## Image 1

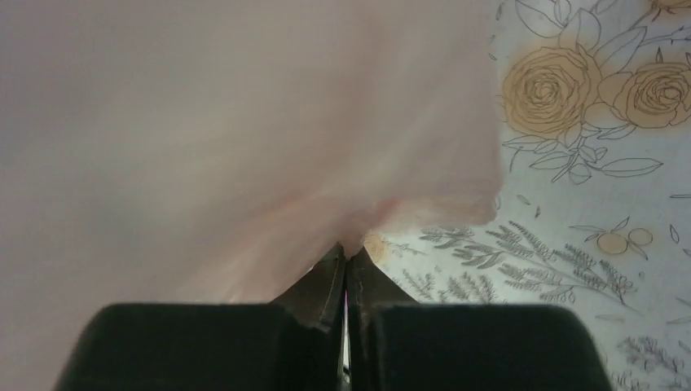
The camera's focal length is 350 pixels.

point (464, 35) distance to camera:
7 inches
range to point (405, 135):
8 inches
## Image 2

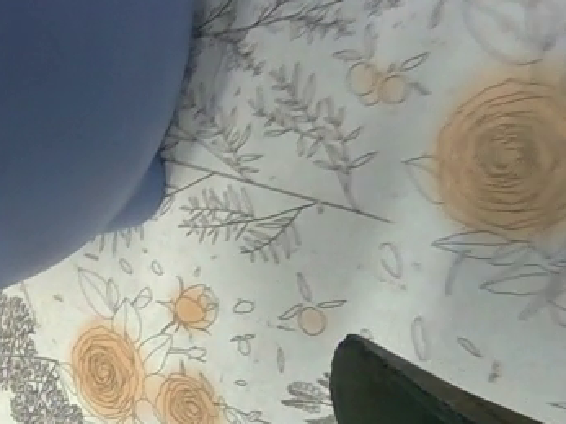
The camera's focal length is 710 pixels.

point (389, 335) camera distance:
9 inches
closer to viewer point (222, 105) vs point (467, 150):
Point (467, 150)
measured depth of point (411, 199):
9 inches
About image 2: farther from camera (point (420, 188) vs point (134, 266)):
Point (134, 266)
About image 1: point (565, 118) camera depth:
6 inches
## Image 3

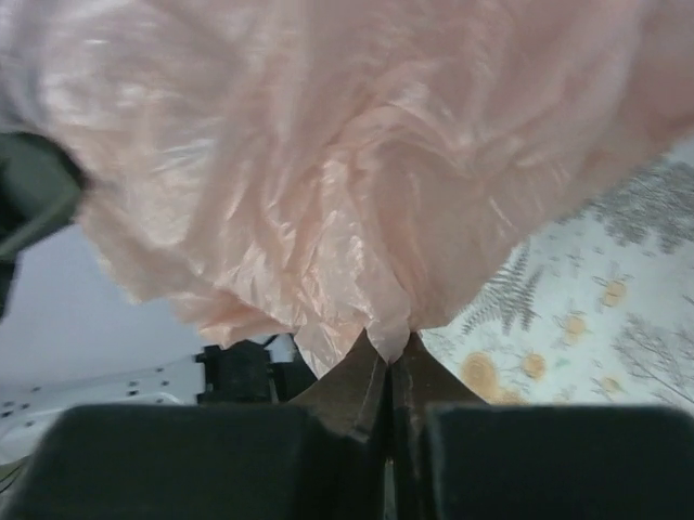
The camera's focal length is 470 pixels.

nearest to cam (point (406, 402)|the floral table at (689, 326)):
Point (406, 402)
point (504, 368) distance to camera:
13 inches
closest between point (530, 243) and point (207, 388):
Point (530, 243)
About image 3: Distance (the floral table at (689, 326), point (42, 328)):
32 inches
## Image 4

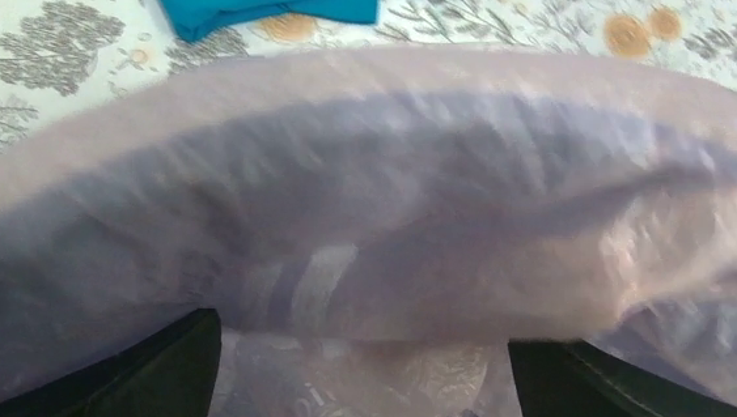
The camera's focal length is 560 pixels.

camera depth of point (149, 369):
4 inches
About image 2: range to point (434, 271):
8 inches
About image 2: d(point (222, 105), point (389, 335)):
4 inches
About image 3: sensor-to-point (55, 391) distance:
19 inches
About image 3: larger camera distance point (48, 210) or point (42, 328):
Point (42, 328)
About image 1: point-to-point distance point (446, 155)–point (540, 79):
2 inches
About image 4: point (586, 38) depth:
17 inches
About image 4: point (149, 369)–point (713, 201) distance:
4 inches
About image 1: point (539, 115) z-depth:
7 inches
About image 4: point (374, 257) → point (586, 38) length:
15 inches
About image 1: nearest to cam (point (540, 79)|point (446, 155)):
Point (540, 79)
